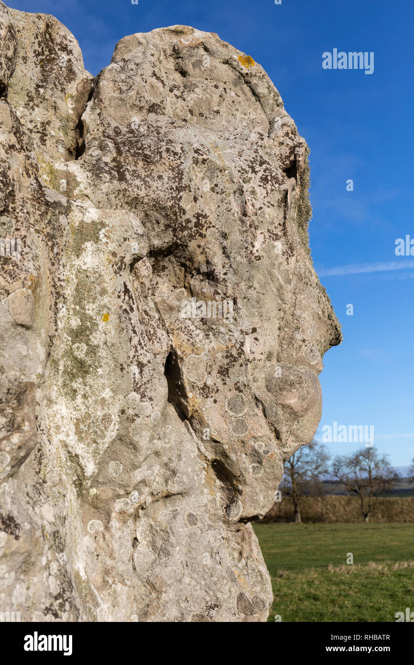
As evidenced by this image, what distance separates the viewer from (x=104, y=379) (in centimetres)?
440

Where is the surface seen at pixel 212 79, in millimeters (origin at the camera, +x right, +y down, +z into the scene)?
(58, -2915, 5969)

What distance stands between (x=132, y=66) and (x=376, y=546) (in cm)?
2447

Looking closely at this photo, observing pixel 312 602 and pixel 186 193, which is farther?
pixel 312 602

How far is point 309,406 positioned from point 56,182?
335cm

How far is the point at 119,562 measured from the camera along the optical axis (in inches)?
177

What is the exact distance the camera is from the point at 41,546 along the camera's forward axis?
3.60m

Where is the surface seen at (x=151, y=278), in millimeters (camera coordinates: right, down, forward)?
(-555, -541, 5211)

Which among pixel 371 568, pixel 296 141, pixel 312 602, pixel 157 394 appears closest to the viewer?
pixel 157 394

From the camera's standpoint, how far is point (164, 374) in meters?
5.04

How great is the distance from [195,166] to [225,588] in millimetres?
4117

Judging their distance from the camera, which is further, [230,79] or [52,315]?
[230,79]

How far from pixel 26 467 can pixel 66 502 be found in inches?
19.2

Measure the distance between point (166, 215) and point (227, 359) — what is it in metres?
1.54

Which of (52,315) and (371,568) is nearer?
(52,315)

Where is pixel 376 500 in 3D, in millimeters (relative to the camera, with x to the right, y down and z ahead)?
(13106, 12922, 39969)

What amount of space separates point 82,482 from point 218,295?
2.22 m

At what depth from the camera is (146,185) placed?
5.01 meters

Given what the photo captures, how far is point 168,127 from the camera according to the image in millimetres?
5449

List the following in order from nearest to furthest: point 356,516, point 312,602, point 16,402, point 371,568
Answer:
point 16,402
point 312,602
point 371,568
point 356,516

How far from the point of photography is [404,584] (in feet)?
49.8

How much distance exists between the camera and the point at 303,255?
19.6 ft

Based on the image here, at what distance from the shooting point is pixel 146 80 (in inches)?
218
